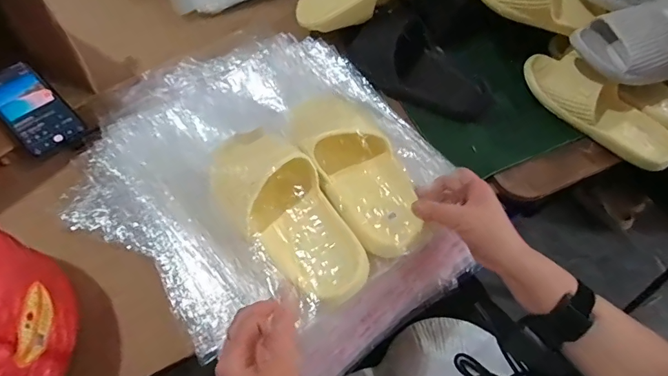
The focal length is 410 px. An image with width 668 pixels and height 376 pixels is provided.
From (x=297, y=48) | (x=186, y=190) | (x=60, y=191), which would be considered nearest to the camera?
(x=186, y=190)

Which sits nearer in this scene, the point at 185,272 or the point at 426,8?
the point at 185,272

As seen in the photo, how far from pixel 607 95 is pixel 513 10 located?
19.8 cm

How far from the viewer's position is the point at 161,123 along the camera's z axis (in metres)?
0.583

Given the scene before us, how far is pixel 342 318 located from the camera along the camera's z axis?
0.442 meters

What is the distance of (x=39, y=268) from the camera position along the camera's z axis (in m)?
0.462

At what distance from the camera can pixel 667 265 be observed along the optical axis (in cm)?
123.1

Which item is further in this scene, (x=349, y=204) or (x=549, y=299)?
(x=349, y=204)

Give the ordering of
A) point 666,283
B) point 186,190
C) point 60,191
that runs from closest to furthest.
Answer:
point 186,190
point 60,191
point 666,283

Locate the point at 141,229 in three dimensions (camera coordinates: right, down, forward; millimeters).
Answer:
(-231, 50, 533)

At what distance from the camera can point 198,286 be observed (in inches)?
18.99

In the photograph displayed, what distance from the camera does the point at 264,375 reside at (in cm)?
36.3

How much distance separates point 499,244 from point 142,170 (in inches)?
17.18

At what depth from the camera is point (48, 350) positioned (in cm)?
44.0

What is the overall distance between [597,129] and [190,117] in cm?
59.2

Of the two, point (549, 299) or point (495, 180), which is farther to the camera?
point (495, 180)

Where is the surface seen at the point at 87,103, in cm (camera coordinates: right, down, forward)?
(-35.7, -12.5, 64.2)

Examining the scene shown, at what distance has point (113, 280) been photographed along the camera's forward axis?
1.712 feet

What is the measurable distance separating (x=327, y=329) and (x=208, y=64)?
1.483 feet

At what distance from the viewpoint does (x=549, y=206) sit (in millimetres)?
1347

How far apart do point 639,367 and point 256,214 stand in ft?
1.331

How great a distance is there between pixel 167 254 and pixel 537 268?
0.413 m

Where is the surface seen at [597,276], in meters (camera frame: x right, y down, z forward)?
(0.889, 0.297, 1.293)
